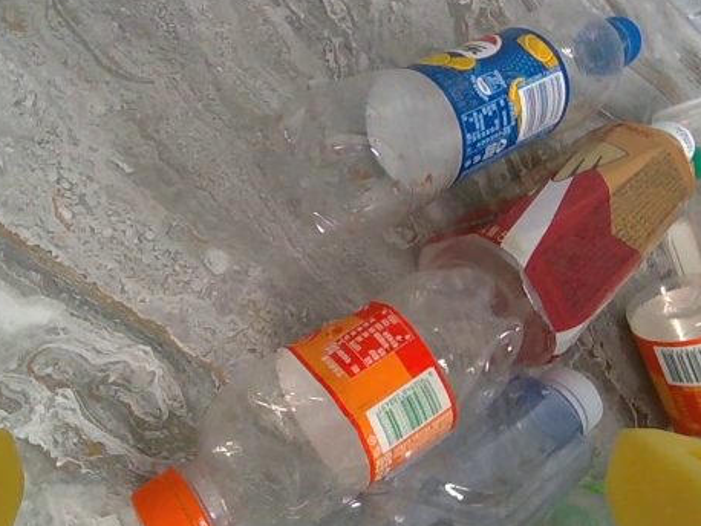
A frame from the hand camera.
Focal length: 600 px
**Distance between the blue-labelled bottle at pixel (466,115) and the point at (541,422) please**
Around 140 mm.

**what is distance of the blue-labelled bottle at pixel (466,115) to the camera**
Around 243 mm.

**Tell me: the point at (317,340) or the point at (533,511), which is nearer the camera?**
The point at (317,340).

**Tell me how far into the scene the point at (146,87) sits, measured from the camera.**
Around 238 mm.

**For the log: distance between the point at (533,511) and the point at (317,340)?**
Around 130 mm.

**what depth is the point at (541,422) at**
Around 277 mm.

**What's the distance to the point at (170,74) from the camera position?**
Around 244 mm.

